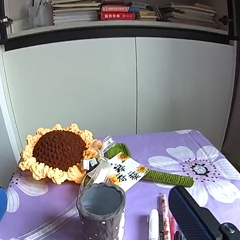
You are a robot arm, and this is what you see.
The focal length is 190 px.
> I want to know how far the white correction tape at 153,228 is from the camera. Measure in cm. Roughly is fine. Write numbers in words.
Twenty-eight centimetres
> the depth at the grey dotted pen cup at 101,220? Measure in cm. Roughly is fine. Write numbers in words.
Twenty-two centimetres
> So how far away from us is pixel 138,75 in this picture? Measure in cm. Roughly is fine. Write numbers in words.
Seventy-seven centimetres
